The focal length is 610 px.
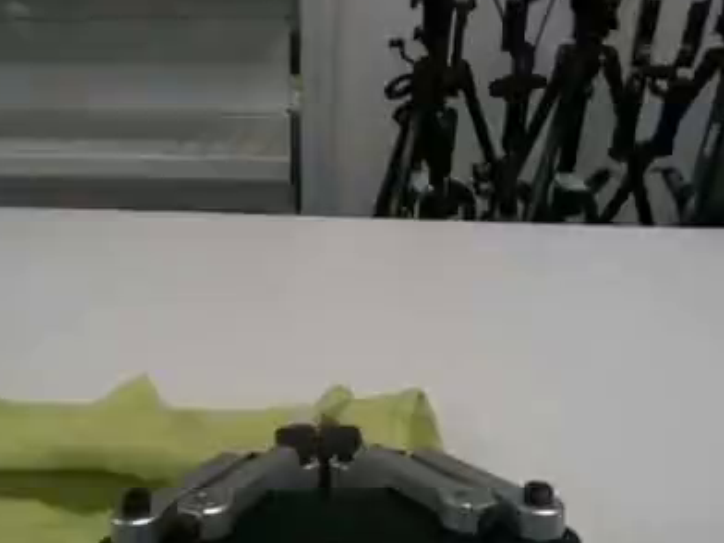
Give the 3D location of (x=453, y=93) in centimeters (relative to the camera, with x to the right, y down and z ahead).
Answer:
(14.9, -29.6, 106.2)

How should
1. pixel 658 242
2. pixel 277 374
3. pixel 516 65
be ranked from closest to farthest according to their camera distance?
pixel 277 374 < pixel 658 242 < pixel 516 65

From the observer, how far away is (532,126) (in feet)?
3.997

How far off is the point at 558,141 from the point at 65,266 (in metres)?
0.967

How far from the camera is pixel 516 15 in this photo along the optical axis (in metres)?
1.113

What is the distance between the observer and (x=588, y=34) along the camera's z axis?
1.157 metres

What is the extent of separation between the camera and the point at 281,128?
1.285 metres

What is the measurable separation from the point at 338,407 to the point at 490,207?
95.0 centimetres

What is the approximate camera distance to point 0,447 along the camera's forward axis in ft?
0.955

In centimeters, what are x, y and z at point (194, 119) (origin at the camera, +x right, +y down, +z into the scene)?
(-37.5, -33.8, 135.4)

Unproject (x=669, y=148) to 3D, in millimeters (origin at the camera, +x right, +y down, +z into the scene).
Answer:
(648, -258, 1377)

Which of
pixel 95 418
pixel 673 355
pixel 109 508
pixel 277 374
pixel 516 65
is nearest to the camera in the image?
pixel 109 508

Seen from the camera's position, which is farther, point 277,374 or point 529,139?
point 529,139

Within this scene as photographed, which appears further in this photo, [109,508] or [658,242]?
[658,242]

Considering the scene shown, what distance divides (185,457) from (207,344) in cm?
11.3

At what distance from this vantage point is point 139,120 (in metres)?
1.325

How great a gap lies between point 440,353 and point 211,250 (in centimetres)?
24.7

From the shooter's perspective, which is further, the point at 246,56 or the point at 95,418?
the point at 246,56

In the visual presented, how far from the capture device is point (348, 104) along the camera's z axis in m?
1.523

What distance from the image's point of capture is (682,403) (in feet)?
1.209

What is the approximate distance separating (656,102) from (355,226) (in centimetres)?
100.1

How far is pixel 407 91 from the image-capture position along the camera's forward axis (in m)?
1.282

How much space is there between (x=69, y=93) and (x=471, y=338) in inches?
51.62
